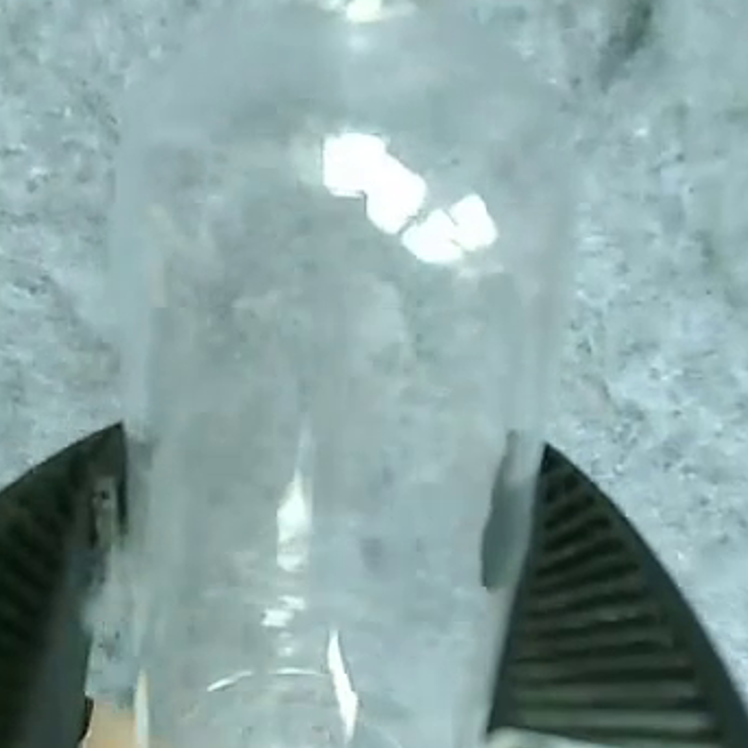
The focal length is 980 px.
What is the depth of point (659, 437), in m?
0.170
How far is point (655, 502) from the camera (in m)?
0.177
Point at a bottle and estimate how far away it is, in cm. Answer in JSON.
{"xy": [345, 173], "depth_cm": 13.8}
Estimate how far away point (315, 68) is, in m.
0.134
